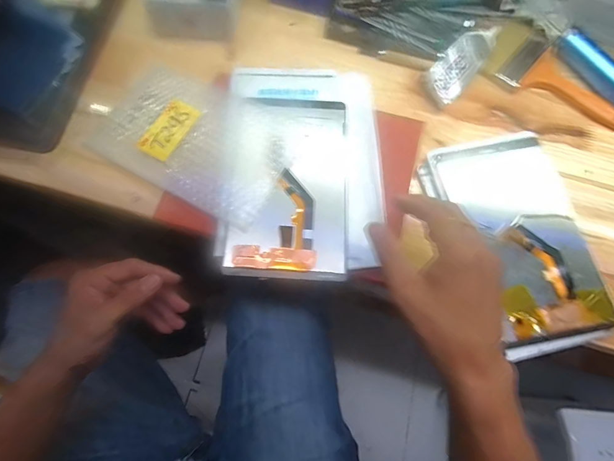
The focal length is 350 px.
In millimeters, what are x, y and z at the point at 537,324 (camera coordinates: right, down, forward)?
(209, 86, 329)

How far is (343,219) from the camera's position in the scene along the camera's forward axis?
0.346 metres

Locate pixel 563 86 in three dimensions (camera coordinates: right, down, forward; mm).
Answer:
(300, -170, 425)

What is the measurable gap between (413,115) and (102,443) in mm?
544

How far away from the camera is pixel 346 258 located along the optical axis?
0.334 meters

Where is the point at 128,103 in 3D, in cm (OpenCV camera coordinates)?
(-19.8, -14.0, 37.2)

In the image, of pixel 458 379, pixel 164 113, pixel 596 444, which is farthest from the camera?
pixel 596 444

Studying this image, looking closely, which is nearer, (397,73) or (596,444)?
(397,73)

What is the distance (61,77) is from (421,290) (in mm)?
428

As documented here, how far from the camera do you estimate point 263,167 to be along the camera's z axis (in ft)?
1.122

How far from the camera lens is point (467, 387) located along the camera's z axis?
237 mm

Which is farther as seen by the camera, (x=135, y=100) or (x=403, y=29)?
(x=403, y=29)

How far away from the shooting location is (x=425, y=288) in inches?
9.80

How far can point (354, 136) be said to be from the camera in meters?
0.377

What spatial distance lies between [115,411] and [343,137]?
44.4cm

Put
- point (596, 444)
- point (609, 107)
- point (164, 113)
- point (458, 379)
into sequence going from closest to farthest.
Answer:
point (458, 379), point (164, 113), point (609, 107), point (596, 444)

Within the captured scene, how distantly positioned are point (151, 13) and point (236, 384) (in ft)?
1.520

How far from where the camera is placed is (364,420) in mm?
913

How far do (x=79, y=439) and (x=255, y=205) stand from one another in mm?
368

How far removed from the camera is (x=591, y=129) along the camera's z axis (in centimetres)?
41.5

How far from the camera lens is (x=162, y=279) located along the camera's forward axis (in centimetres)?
31.4

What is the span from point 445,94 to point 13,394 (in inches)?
20.63

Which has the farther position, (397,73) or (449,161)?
(397,73)
